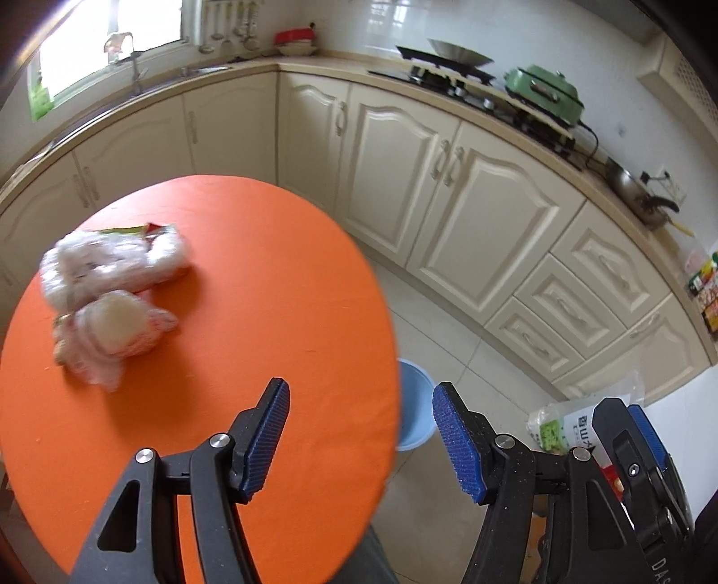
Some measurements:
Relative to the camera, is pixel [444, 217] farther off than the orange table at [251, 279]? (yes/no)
yes

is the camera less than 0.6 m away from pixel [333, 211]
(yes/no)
no

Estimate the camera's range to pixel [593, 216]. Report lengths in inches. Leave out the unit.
19.9

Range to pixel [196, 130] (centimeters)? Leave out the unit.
69.1

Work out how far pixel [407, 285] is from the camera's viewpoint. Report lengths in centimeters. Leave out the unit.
114.8

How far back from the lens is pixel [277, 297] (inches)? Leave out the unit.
9.8

